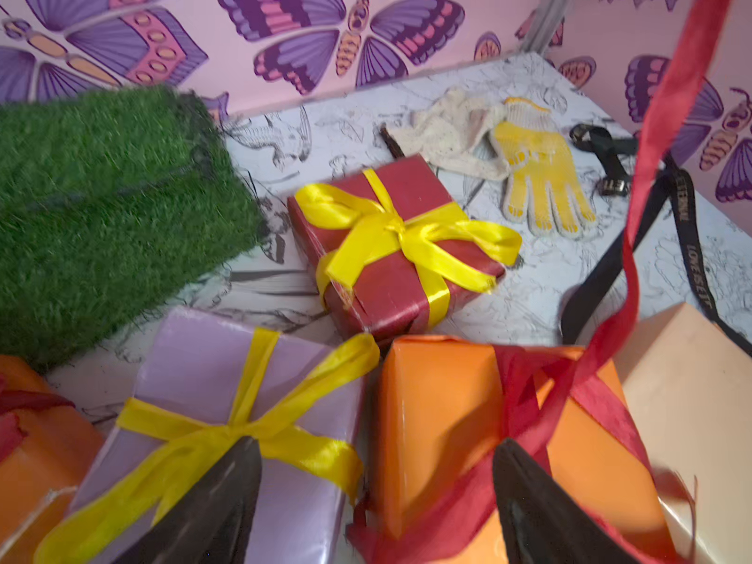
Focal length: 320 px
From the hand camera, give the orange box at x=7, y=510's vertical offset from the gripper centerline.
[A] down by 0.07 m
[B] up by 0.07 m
A
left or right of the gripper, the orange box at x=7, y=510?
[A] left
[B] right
A
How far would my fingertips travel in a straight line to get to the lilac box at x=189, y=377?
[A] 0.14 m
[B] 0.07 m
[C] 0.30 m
A
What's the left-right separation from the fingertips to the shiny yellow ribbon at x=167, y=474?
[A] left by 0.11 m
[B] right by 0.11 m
A
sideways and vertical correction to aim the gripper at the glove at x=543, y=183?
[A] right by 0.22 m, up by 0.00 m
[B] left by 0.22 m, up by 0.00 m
A
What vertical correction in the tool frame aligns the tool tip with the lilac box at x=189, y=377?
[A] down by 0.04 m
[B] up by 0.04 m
A
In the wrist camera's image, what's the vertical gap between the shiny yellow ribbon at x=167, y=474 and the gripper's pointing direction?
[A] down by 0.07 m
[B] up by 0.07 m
A
